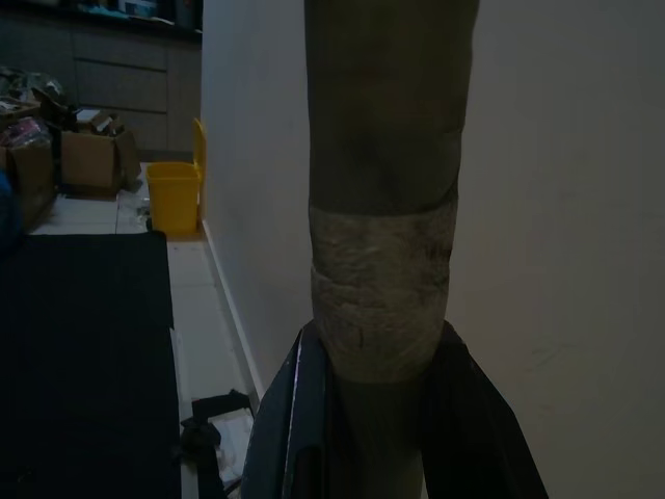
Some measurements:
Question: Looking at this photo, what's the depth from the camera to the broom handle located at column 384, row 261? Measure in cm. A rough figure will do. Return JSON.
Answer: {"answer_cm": 7}

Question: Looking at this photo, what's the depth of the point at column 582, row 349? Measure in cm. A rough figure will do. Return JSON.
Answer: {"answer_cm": 26}

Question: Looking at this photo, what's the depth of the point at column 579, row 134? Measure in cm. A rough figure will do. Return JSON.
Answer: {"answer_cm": 26}

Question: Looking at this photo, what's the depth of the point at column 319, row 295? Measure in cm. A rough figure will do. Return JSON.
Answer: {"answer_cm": 8}

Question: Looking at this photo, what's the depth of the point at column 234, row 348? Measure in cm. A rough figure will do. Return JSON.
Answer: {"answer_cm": 120}

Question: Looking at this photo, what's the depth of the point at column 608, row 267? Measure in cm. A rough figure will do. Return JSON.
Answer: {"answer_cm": 24}

